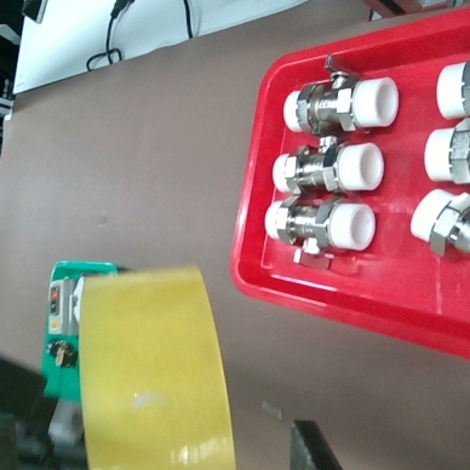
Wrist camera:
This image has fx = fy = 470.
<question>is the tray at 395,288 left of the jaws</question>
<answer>No</answer>
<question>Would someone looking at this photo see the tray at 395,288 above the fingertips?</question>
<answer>Yes</answer>
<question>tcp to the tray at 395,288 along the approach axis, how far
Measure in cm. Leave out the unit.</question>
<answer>24.0</answer>
